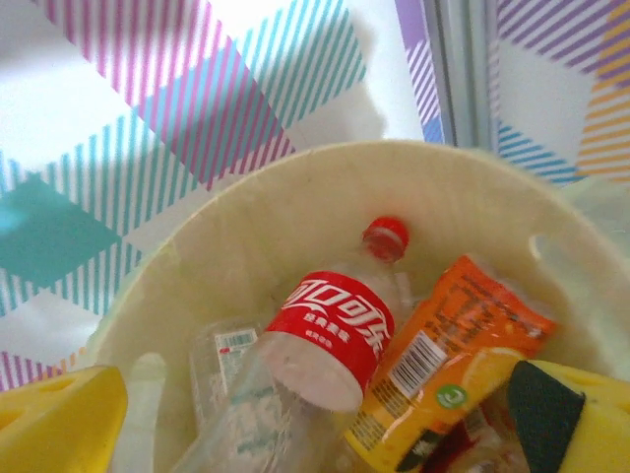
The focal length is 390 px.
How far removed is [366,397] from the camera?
0.22 m

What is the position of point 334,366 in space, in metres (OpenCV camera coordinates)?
(0.012, 0.062, 0.187)

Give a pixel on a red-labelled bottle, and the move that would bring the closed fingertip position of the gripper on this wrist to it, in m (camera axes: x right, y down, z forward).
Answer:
[336,329], offset (0.011, 0.011, 0.100)

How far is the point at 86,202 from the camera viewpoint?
31.1cm

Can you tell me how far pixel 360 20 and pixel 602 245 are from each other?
243 millimetres

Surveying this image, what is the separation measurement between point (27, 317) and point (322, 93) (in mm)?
345

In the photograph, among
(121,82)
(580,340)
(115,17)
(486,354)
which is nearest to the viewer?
(580,340)

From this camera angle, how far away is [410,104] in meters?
0.38

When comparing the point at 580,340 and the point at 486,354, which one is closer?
the point at 580,340

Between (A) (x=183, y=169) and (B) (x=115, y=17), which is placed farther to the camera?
(A) (x=183, y=169)

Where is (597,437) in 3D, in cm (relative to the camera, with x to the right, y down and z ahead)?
(4.9, 3.4, 6.6)

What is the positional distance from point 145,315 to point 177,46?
0.18 meters

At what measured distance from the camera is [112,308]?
22.9cm

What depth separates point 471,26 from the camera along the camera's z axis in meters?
0.31

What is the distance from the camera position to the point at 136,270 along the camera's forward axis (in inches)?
9.37

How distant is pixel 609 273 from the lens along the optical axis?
0.496ft

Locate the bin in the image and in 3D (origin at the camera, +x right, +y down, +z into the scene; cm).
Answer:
(295, 187), at (-1.0, -3.4, 26.1)

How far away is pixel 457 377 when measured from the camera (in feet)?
0.66

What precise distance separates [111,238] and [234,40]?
20.0 centimetres
